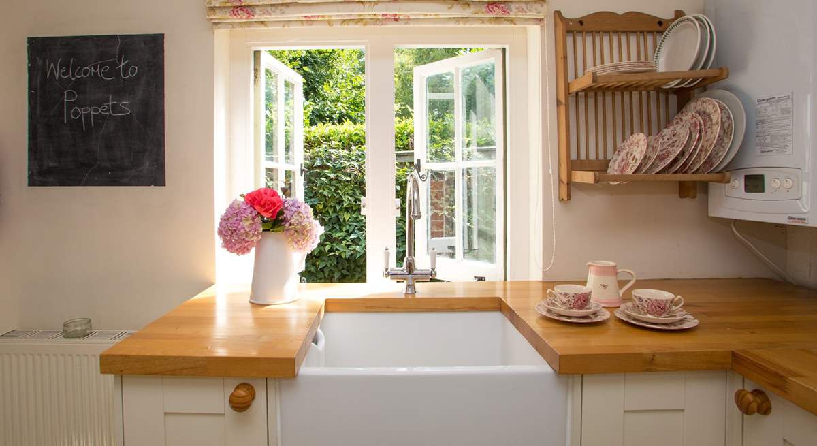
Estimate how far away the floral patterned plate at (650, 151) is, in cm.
158.3
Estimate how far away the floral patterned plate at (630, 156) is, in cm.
156.2
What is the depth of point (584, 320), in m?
1.257
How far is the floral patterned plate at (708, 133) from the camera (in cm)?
151.0
